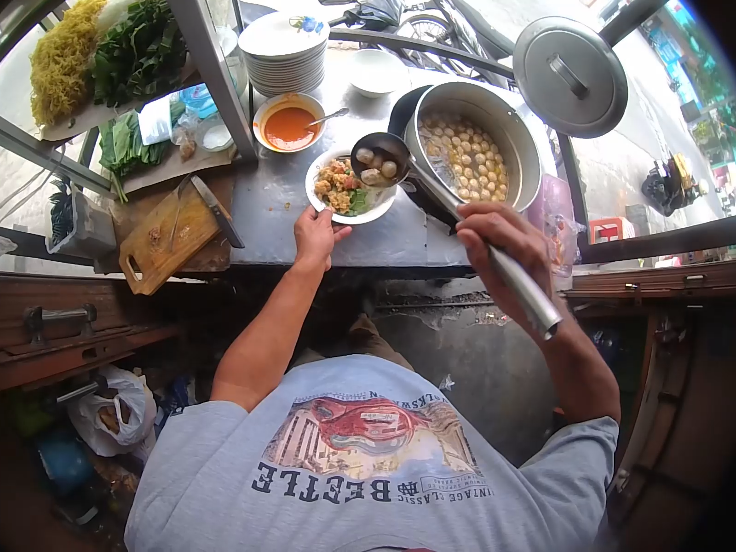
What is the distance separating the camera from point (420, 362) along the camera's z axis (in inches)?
61.11

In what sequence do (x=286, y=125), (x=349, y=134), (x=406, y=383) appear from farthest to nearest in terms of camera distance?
(x=349, y=134) → (x=286, y=125) → (x=406, y=383)

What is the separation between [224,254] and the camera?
522 millimetres

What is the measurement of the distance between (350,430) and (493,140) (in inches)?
32.27

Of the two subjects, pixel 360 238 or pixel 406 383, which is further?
pixel 360 238

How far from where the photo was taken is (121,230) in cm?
47.7

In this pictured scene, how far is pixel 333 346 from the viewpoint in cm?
119.5

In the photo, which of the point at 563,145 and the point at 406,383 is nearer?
the point at 406,383

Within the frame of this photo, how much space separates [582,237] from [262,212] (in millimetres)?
934

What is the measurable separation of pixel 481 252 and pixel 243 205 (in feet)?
1.59

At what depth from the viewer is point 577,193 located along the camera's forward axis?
591mm

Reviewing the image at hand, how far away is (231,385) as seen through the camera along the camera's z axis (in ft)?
1.11

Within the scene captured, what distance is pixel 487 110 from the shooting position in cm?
64.3

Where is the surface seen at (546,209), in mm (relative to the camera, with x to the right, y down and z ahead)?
(432, -151, 565)

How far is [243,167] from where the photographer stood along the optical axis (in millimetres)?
545

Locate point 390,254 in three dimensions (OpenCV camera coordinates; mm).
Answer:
(46, -45, 592)

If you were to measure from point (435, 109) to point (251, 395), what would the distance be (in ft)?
2.62

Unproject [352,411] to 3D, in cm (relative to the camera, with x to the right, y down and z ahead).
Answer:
(-1.7, 18.3, 35.1)

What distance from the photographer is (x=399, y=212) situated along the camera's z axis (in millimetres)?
588

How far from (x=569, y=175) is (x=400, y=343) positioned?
3.902 feet

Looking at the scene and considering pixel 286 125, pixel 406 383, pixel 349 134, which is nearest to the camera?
pixel 406 383

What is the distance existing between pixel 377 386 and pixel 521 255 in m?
0.32
